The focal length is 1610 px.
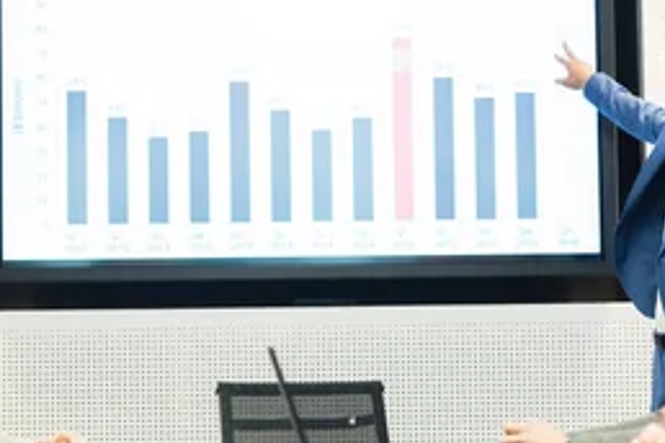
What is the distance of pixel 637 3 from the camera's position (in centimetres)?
539

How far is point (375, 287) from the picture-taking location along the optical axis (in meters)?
5.42

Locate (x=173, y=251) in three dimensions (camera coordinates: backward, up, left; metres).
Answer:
(-5.36, -0.10, 0.53)

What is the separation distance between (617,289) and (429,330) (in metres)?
0.68

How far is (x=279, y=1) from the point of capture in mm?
5361

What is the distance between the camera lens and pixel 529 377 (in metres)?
5.25

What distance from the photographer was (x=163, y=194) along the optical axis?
17.5ft

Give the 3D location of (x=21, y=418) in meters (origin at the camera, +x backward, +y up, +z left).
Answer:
(-5.19, -0.64, 1.00)

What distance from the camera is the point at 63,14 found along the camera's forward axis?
5.34 m

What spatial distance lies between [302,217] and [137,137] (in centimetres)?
61

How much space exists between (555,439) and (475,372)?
215 centimetres

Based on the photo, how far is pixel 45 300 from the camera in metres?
5.41

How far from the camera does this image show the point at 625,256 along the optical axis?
16.5 feet

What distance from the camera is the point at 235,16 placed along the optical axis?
5.35m

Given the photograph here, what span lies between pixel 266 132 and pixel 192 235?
0.42 metres

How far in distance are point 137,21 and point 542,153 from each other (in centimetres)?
141

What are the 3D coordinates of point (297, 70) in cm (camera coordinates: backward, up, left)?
(-536, 50, 12)

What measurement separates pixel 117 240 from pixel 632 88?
1791 millimetres
